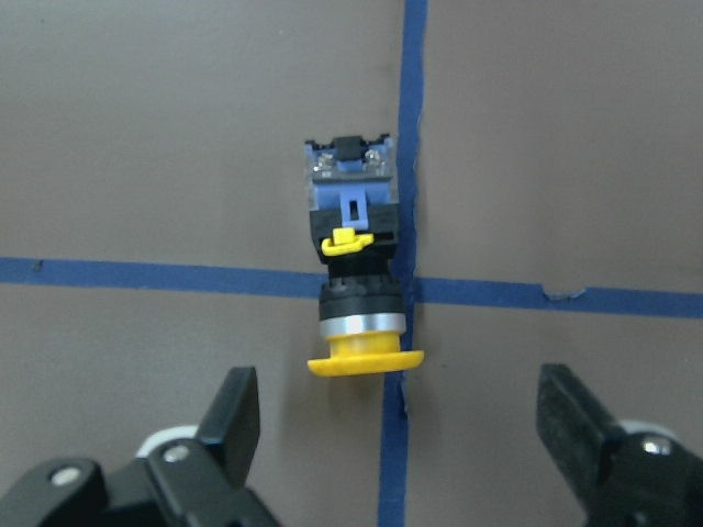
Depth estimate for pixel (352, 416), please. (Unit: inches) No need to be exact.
7 in

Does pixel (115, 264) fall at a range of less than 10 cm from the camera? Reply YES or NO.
NO

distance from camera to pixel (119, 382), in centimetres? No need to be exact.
19 cm

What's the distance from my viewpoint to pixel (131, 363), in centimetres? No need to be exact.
19 cm

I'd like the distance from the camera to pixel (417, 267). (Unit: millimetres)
197 mm

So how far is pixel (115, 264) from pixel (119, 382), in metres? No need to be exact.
0.04 m

